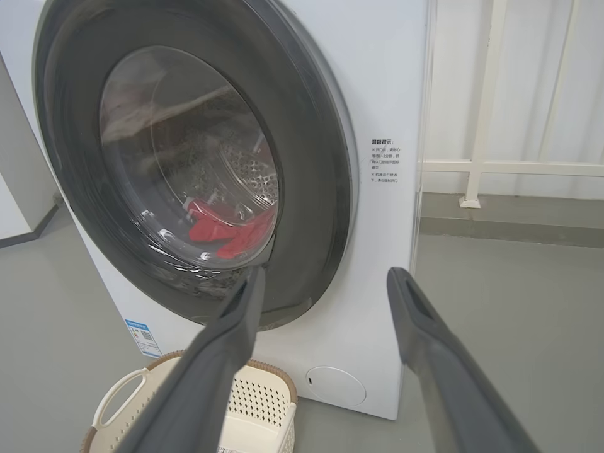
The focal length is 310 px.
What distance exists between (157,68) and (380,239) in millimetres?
329

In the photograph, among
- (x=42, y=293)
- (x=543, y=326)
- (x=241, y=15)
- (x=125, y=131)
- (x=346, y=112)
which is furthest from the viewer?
(x=42, y=293)

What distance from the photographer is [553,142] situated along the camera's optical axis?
33.93 inches

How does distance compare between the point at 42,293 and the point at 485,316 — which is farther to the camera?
the point at 42,293

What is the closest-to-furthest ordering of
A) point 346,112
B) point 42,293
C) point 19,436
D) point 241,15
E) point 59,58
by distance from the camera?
point 241,15
point 346,112
point 59,58
point 19,436
point 42,293

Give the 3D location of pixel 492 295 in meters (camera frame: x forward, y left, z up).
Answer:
(0.747, -0.484, -0.176)

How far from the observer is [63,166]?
443mm

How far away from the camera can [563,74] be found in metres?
0.769

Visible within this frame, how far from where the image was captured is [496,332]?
0.644 m

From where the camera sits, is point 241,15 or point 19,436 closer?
point 241,15

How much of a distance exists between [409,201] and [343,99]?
0.405 feet

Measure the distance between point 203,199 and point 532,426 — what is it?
0.640m

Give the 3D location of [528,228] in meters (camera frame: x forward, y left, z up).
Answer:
(0.894, -0.692, -0.007)

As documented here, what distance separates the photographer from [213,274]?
454mm

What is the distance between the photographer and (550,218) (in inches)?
35.31

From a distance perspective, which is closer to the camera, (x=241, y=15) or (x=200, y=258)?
(x=241, y=15)

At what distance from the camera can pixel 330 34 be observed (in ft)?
0.897

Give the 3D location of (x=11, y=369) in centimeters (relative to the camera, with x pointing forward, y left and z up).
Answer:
(70.1, 66.7, -32.8)

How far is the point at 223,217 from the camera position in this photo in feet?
1.625

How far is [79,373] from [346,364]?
60.3 cm

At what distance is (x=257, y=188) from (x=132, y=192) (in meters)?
0.200

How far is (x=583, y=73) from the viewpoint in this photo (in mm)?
760

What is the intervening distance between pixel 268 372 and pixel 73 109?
0.459 metres
